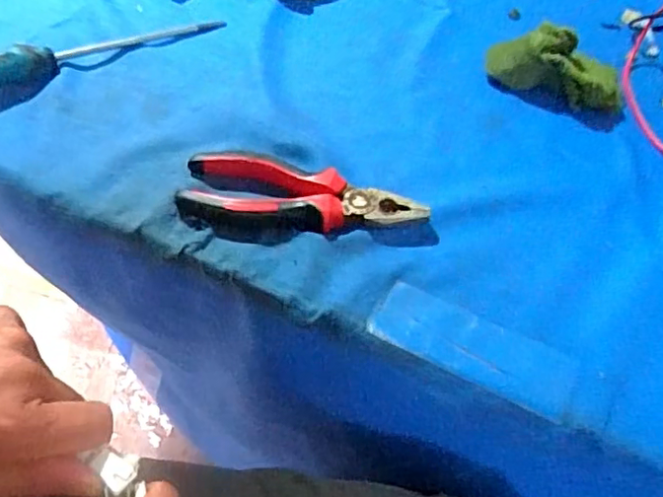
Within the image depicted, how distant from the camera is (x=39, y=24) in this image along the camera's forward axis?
48.5cm

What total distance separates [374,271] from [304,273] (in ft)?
0.141

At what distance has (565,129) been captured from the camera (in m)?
0.456

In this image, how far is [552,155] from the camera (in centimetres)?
43.5

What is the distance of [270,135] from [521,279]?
199 millimetres

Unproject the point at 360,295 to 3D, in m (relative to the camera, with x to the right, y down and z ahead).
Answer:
(0.017, 0.028, 0.344)

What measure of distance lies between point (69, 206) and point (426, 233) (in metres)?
0.231

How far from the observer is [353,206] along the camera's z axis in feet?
1.214

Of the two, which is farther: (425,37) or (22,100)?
(425,37)

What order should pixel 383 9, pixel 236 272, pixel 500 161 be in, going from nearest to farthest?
pixel 236 272 < pixel 500 161 < pixel 383 9

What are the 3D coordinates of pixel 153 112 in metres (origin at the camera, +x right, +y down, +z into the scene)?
(-0.132, -0.101, 0.432)

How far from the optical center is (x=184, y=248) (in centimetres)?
35.7

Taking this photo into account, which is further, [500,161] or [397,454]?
[500,161]

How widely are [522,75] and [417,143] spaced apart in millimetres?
111

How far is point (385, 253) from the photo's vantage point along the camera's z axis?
36.5 centimetres

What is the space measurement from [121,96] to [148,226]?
0.132 m

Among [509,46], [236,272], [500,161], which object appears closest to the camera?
[236,272]

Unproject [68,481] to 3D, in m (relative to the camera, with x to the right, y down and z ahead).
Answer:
(-0.123, 0.109, 0.271)

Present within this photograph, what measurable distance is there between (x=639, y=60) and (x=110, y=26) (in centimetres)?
46.2

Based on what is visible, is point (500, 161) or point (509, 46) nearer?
point (500, 161)

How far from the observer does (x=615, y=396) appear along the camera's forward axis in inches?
12.51

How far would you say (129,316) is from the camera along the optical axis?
44.5cm

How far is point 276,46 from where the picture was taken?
486mm
